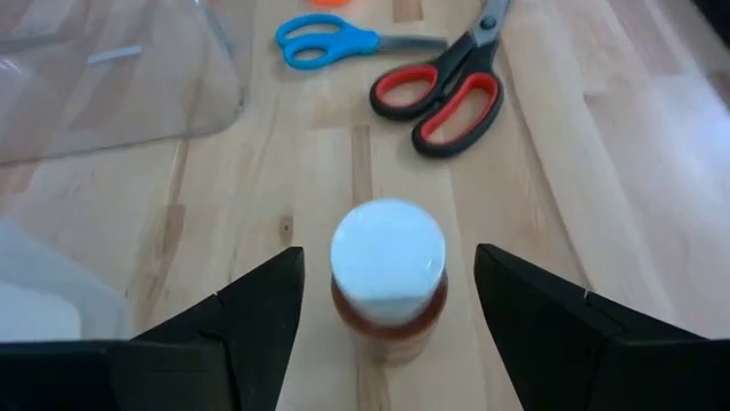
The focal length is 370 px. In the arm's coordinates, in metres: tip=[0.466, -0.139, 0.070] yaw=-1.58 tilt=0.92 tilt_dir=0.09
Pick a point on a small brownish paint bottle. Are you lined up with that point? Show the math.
Small brownish paint bottle: at (389, 243)
Going straight down, the gripper lands at: (399, 267)
Gap right in the image ~ -0.002 m
Gap up in the image ~ -0.004 m
Image right, in the arm's axes = (cos(yaw), sin(yaw)) = (cos(-1.58), sin(-1.58)) = (-0.009, -1.000)
Image up, in the arm's axes = (-sin(yaw), cos(yaw)) = (1.000, -0.009)
Move = gap right * image right + gap up * image up = -0.002 * (-0.009, -1.000) + (-0.004) * (1.000, -0.009) = (-0.004, 0.002) m
Goal = tip + move = (0.466, -0.139) + (-0.004, 0.002) = (0.462, -0.137) m
Distance to move = sqrt((-0.004)**2 + 0.002**2) = 0.004 m
Lined up (within 0.02 m)? 0.004 < 0.02, so yes
